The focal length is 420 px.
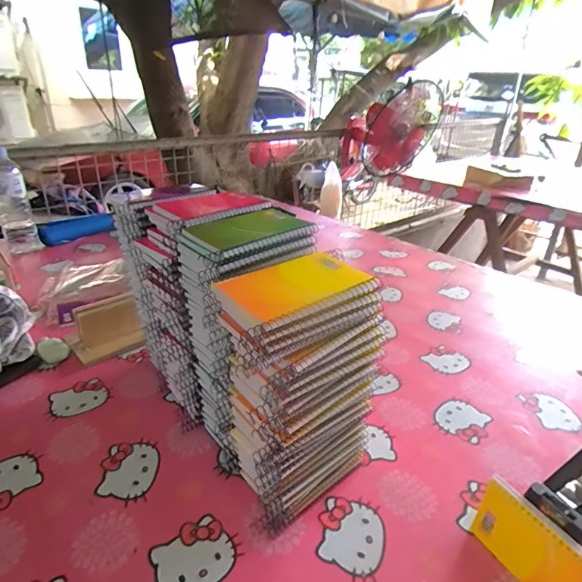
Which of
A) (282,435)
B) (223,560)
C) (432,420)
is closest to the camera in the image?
(282,435)

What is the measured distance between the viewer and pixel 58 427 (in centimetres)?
58.5

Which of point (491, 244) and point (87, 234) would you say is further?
point (491, 244)

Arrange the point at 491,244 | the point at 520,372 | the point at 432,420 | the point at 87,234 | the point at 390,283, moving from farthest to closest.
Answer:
the point at 491,244, the point at 87,234, the point at 390,283, the point at 520,372, the point at 432,420

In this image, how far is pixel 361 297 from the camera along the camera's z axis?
38.7 centimetres

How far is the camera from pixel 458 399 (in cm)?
65.6

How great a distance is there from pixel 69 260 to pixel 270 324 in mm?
952

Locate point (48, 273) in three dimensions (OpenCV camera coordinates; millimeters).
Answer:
(-580, -41, 1011)

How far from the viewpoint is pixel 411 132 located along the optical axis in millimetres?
1839

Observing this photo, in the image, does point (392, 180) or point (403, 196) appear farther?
point (403, 196)

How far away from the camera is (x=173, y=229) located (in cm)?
48.2

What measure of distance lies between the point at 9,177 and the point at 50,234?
17.2 cm

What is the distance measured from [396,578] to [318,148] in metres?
1.821

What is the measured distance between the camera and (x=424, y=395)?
66.3cm

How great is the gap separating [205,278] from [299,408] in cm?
15.0

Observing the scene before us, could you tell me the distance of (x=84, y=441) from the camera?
56.1 cm

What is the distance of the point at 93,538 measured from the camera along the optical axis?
0.447m

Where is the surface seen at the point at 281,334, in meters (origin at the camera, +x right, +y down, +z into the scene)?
(-0.007, 0.036, 0.342)

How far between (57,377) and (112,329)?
0.123 m

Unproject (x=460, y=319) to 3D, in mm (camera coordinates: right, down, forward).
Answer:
(357, 60, 889)

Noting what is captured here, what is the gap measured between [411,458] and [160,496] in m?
0.317

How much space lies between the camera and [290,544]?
17.65 inches

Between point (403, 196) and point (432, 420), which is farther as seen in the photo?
point (403, 196)
